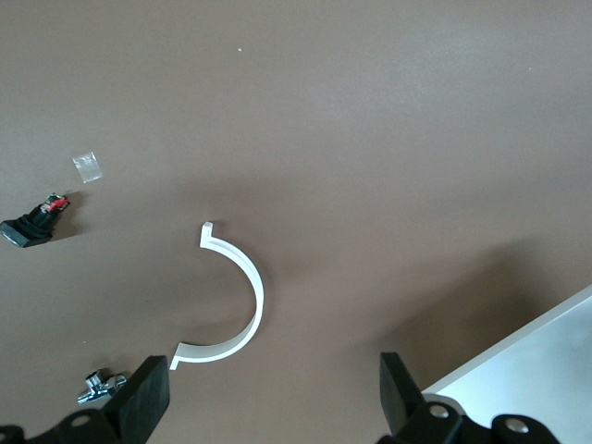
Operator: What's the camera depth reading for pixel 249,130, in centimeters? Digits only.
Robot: 40.4
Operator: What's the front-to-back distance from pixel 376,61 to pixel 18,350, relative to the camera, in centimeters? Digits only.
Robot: 6.4
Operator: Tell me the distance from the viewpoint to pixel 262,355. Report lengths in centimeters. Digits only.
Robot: 47.3
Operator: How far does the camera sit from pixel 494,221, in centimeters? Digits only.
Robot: 44.1
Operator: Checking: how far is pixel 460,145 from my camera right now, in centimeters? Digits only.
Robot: 41.8
